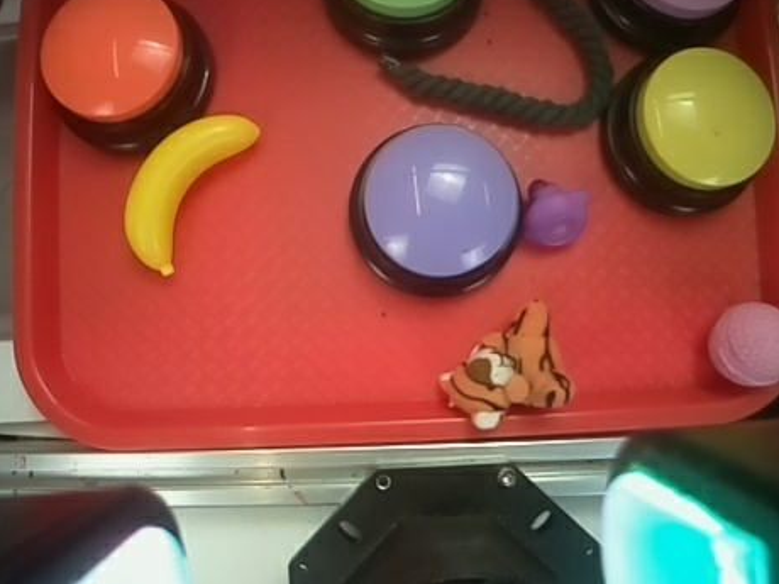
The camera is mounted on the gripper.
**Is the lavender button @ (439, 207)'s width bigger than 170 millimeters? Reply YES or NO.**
NO.

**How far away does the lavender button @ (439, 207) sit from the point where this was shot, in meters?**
I'd estimate 0.250 meters.

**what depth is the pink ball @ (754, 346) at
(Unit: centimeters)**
Maybe 25.8 centimeters.

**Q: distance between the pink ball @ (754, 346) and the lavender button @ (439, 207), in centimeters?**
Close to 16.3 centimeters.

